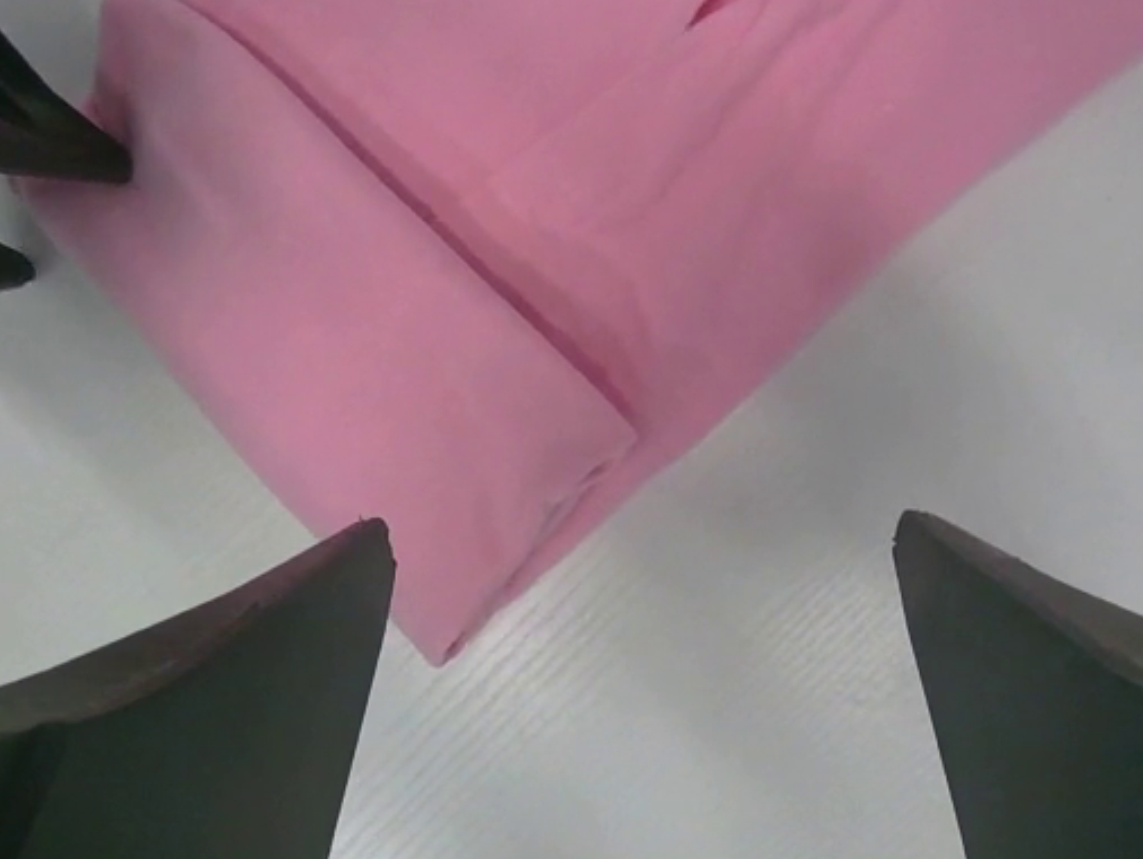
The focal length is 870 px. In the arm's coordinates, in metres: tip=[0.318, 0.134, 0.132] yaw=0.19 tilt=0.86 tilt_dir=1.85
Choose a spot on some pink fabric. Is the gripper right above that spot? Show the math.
Pink fabric: pixel (516, 166)
Spot straight below the gripper: (682, 476)
Error right in the picture ≈ -0.051 m
Error up in the picture ≈ 0.096 m
Picture right, in the arm's axes = (cos(yaw), sin(yaw)) = (cos(0.19), sin(0.19)) = (0.982, 0.189)
Picture up, in the arm's axes = (-sin(yaw), cos(yaw)) = (-0.189, 0.982)
Move = error right × picture right + error up × picture up = -0.051 × (0.982, 0.189) + 0.096 × (-0.189, 0.982) = (-0.068, 0.085) m
Goal = tip + move = (0.318, 0.134) + (-0.068, 0.085) = (0.250, 0.219) m
Length of the move = √((-0.068)² + 0.085²) = 0.109 m
Lined up (within 0.02 m)? 0.109 ≥ 0.02, so no
